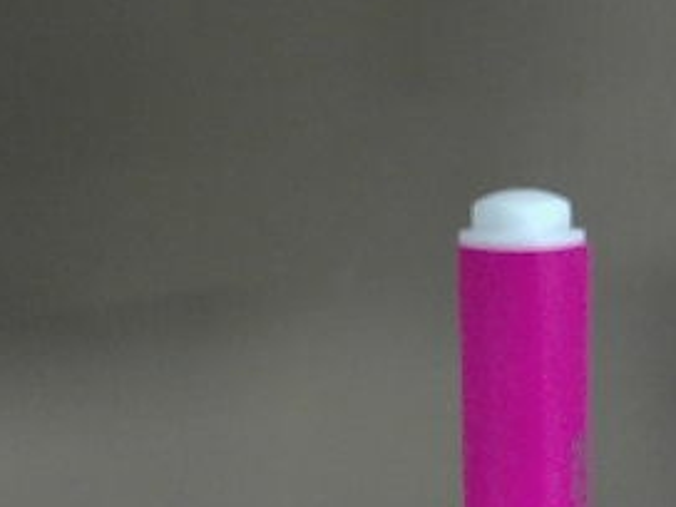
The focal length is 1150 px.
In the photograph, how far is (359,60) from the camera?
201mm

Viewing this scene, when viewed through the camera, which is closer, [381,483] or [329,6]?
[329,6]

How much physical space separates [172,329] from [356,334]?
3.4 centimetres

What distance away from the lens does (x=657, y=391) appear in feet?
0.689

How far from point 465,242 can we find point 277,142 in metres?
0.072

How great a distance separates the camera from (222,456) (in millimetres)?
222

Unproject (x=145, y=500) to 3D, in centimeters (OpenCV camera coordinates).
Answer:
(-3.7, 4.8, 22.6)

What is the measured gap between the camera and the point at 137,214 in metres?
0.212

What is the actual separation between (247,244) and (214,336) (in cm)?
1.9

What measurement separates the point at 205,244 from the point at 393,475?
0.186ft

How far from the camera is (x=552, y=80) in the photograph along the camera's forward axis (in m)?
0.198

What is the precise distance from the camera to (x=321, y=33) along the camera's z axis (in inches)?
7.89

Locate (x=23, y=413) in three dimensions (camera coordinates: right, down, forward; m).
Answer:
(-0.060, 0.031, 0.224)

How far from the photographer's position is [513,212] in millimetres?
146

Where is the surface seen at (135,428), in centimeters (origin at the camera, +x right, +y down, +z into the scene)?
(-3.8, 3.3, 22.3)

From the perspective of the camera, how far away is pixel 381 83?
0.201m

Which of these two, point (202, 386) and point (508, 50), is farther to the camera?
point (202, 386)

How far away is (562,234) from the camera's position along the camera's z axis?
138mm

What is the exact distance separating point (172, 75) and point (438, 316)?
64mm

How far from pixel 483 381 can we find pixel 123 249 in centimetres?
9.5
